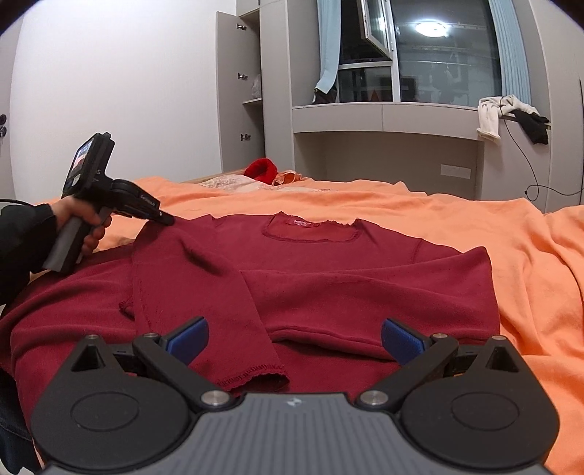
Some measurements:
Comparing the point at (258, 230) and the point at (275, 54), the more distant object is the point at (275, 54).
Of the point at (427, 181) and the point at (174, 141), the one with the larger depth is the point at (427, 181).
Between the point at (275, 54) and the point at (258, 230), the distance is 6.6 ft.
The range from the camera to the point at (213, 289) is 0.8 ft.
